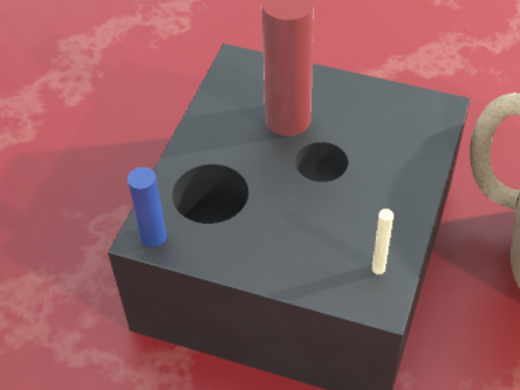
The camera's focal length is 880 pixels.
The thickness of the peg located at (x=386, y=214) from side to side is 5 millimetres.
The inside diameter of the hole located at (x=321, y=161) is 25 millimetres.
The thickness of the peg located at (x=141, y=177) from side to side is 11 millimetres.
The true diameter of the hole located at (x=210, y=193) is 35 millimetres.
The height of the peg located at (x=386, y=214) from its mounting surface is 37 millimetres.
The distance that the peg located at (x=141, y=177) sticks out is 39 millimetres.
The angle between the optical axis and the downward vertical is 39°.
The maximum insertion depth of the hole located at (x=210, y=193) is 30 millimetres.
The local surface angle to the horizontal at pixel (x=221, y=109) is 0°.
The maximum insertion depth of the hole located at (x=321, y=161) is 15 millimetres.
